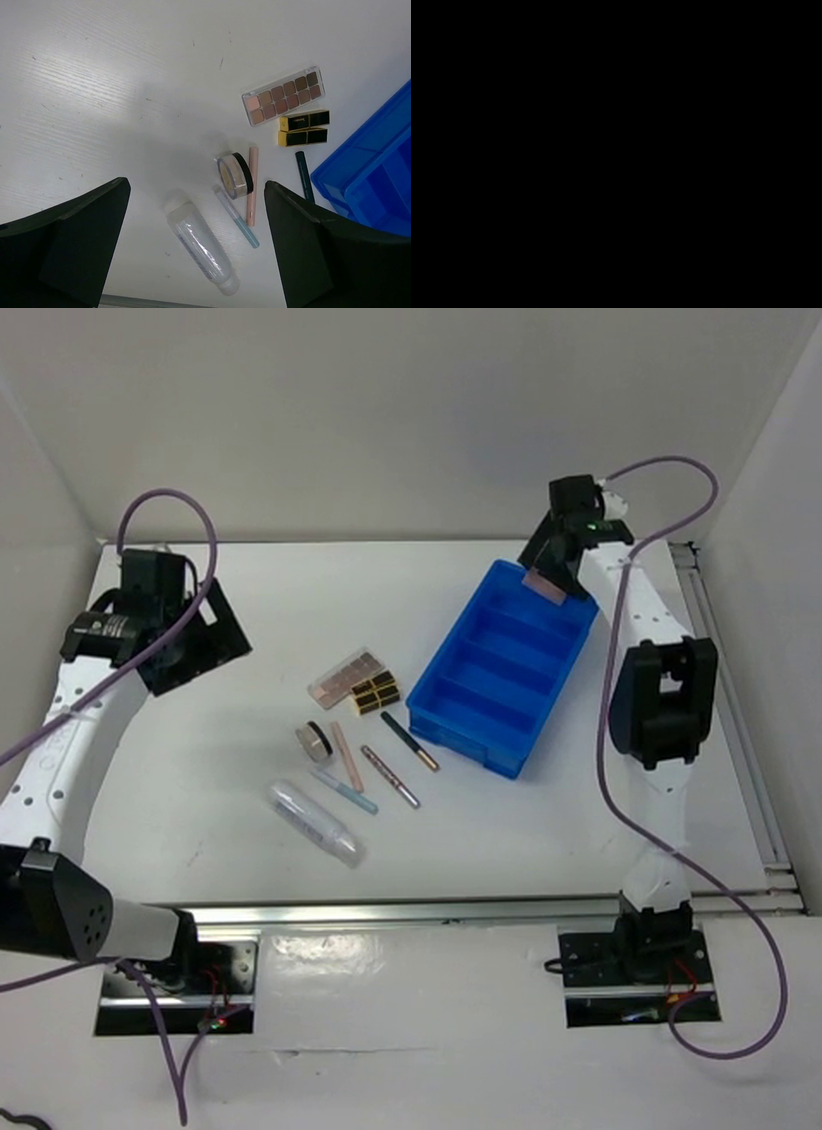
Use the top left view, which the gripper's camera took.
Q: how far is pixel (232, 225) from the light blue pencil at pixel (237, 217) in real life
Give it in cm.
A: 1.7 cm
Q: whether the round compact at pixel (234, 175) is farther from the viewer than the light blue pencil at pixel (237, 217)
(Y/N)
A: N
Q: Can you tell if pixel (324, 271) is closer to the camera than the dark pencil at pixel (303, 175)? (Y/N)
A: Y
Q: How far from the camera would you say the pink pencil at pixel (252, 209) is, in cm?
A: 40.6 cm
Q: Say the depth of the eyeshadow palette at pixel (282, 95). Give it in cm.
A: 38.0 cm
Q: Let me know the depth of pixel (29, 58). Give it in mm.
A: 293 mm
